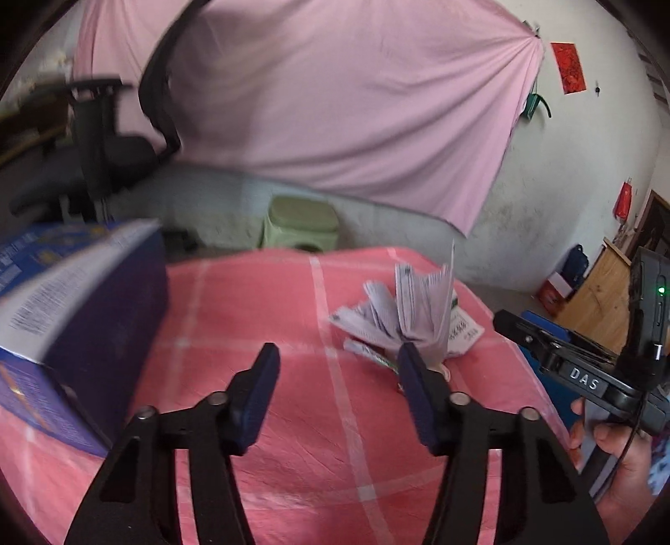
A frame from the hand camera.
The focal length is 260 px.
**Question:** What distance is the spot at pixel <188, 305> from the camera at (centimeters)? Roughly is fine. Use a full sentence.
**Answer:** The camera is separated from the spot at pixel <188, 305> by 17 centimeters.

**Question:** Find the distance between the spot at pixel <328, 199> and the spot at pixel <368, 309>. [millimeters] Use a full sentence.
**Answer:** Measured point to point, the spot at pixel <328, 199> and the spot at pixel <368, 309> are 885 millimeters apart.

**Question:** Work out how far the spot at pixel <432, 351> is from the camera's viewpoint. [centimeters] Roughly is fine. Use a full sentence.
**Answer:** Looking through the camera, the spot at pixel <432, 351> is about 15 centimeters away.

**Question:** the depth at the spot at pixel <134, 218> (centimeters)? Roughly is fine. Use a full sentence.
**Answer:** In this image, the depth of the spot at pixel <134, 218> is roughly 85 centimeters.

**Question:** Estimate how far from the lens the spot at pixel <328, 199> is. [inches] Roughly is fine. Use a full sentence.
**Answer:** The spot at pixel <328, 199> lies at roughly 39 inches from the camera.

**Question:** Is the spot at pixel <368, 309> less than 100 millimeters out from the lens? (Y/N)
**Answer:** N.

